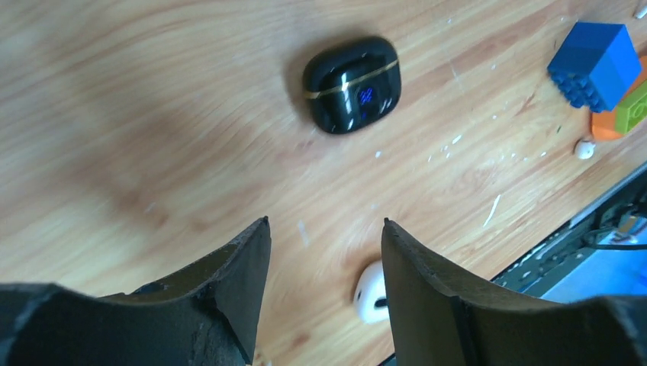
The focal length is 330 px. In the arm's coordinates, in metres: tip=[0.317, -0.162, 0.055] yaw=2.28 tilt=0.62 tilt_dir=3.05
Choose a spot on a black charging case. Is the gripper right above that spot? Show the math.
Black charging case: pixel (351, 74)
Where the gripper would land: (285, 178)
Error right in the picture ≈ 0.027 m
Error up in the picture ≈ 0.060 m
Picture right, in the arm's axes = (cos(yaw), sin(yaw)) = (cos(2.28), sin(2.28)) = (-0.651, 0.759)
Picture up, in the arm's axes = (-sin(yaw), cos(yaw)) = (-0.759, -0.651)
Move = error right × picture right + error up × picture up = 0.027 × (-0.651, 0.759) + 0.060 × (-0.759, -0.651) = (-0.063, -0.019) m
Goal = tip + move = (0.317, -0.162) + (-0.063, -0.019) = (0.254, -0.181) m
Length of the move = √((-0.063)² + (-0.019)²) = 0.066 m
Lined up (within 0.02 m)? 0.066 ≥ 0.02, so no
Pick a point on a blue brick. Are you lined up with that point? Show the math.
Blue brick: pixel (593, 68)
Where the gripper would land: (285, 178)
Error right in the picture ≈ 0.220 m
Error up in the picture ≈ 0.055 m
Picture right, in the arm's axes = (cos(yaw), sin(yaw)) = (cos(2.28), sin(2.28)) = (-0.651, 0.759)
Picture up, in the arm's axes = (-sin(yaw), cos(yaw)) = (-0.759, -0.651)
Move = error right × picture right + error up × picture up = 0.220 × (-0.651, 0.759) + 0.055 × (-0.759, -0.651) = (-0.185, 0.131) m
Goal = tip + move = (0.317, -0.162) + (-0.185, 0.131) = (0.132, -0.031) m
Length of the move = √((-0.185)² + 0.131²) = 0.227 m
Lined up (within 0.02 m)? 0.227 ≥ 0.02, so no
